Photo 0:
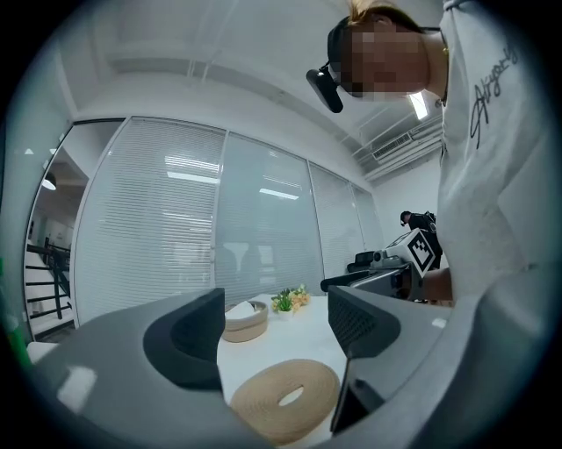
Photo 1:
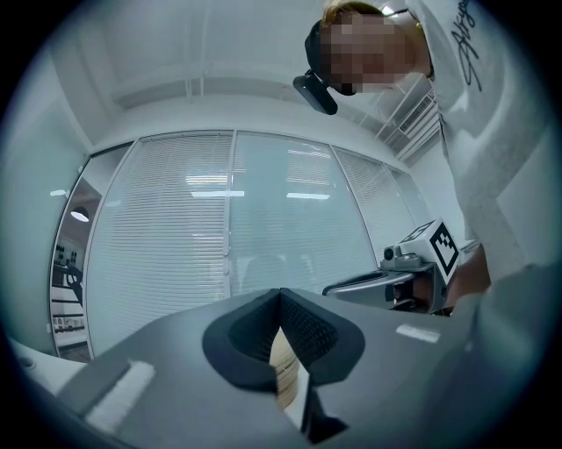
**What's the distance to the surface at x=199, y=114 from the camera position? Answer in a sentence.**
It's 1.12 m away.

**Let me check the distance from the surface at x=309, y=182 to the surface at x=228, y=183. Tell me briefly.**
Approximately 0.63 m.

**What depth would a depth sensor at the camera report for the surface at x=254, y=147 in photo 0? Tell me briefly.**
About 1.30 m.

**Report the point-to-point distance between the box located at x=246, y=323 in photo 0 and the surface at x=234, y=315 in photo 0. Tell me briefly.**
0.07 m

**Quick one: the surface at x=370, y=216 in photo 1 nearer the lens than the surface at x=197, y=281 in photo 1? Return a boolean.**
false

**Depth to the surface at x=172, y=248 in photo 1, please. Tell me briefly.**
Roughly 0.63 m from the viewpoint.

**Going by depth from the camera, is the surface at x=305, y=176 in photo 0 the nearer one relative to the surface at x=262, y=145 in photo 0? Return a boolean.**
false

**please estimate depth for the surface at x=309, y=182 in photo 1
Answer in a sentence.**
It's 1.06 m away.

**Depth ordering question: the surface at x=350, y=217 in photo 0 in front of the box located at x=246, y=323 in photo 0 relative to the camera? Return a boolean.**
false

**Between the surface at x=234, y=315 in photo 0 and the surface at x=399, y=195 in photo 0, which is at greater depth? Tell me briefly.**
The surface at x=399, y=195 in photo 0.

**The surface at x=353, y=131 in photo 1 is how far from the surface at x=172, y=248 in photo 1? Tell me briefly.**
~2.89 m

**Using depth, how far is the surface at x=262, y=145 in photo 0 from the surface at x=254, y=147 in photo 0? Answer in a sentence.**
It comes to 0.12 m.

